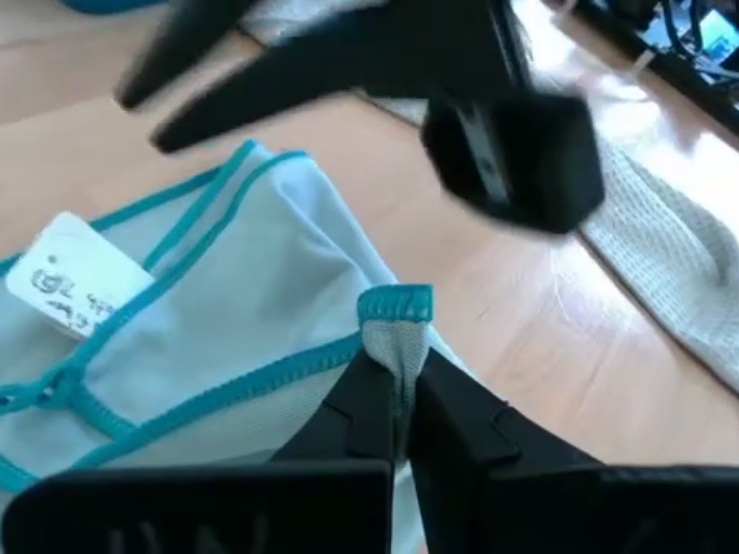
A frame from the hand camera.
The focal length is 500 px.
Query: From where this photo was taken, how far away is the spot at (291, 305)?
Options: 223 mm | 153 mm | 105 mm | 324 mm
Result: 223 mm
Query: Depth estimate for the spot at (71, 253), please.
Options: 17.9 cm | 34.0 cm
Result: 17.9 cm
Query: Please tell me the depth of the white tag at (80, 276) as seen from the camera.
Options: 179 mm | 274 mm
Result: 179 mm
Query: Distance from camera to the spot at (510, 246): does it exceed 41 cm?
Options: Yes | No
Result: No
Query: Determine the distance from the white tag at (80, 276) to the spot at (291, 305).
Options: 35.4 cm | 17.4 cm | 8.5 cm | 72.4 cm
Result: 8.5 cm
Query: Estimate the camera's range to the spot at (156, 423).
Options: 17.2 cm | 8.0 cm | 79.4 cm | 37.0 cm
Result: 17.2 cm
